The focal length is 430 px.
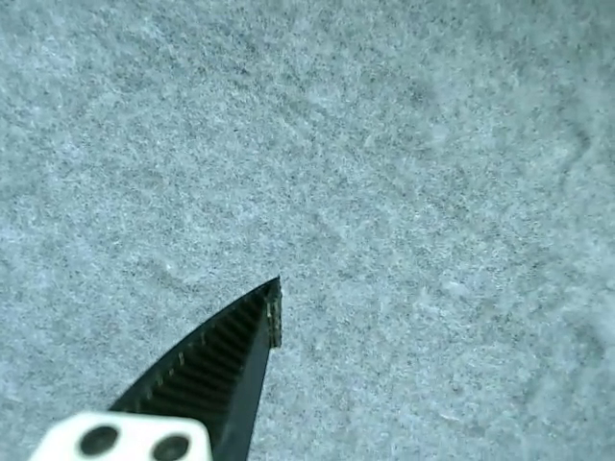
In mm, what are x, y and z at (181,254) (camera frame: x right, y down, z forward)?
(-56, 10, 193)

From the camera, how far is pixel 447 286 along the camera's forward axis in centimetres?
20.9

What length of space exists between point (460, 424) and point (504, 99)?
6.50 inches

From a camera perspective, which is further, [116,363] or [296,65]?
[116,363]

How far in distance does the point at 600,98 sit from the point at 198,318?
20.4cm

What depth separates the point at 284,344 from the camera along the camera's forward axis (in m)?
0.210

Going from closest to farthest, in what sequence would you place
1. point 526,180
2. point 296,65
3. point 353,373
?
point 296,65 → point 526,180 → point 353,373

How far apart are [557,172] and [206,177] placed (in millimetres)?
157

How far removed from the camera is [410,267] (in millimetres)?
204

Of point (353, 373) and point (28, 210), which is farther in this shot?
point (353, 373)

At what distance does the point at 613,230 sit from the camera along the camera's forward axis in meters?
0.208

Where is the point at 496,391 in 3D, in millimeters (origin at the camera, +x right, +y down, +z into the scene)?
(98, 84, 228)

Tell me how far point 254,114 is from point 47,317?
129 millimetres

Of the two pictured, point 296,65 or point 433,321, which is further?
point 433,321

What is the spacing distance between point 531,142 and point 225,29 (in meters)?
0.139

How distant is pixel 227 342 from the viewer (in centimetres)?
10.4

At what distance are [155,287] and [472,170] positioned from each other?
0.497 feet

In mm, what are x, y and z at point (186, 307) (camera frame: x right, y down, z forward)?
(-56, 35, 200)

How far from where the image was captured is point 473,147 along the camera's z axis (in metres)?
0.190

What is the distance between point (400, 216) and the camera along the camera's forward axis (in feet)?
0.644

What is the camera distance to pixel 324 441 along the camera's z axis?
0.227 metres

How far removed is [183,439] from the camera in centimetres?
7.2

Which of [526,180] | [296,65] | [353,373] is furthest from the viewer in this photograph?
[353,373]
